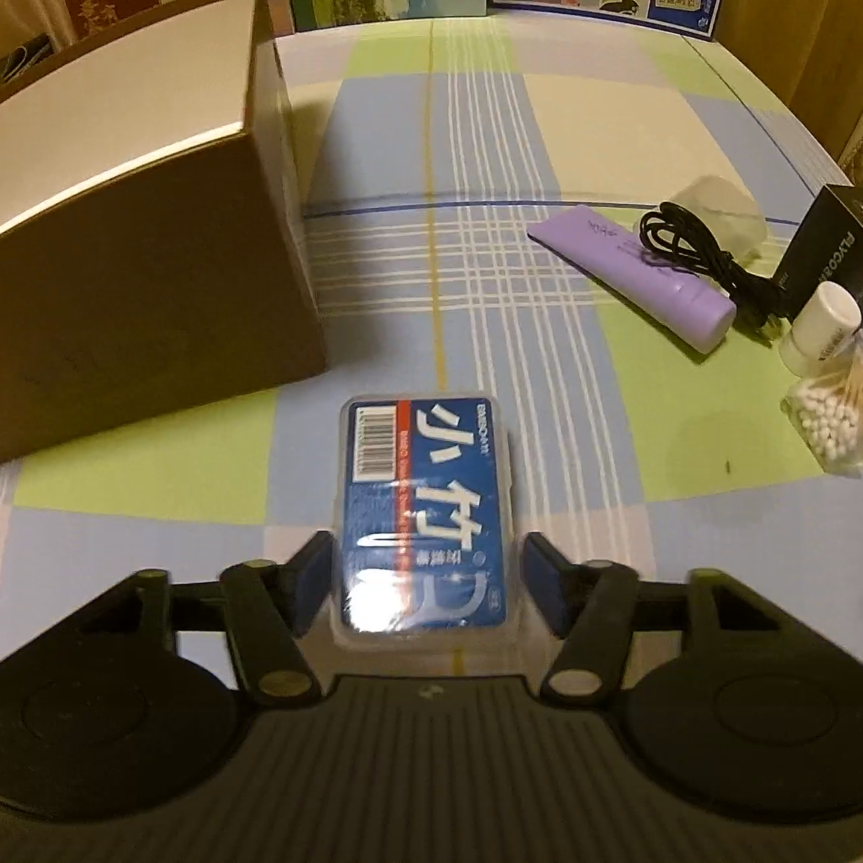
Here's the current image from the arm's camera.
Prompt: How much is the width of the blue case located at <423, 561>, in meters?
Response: 0.049 m.

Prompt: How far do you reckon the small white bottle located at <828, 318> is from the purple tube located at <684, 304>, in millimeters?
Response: 72 mm.

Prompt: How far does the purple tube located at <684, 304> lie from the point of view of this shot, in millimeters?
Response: 189 mm.

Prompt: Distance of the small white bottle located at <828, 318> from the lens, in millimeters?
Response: 163 mm.

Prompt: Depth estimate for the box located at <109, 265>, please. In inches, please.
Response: 4.7 in.

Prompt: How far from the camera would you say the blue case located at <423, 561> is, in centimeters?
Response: 13.4 cm.

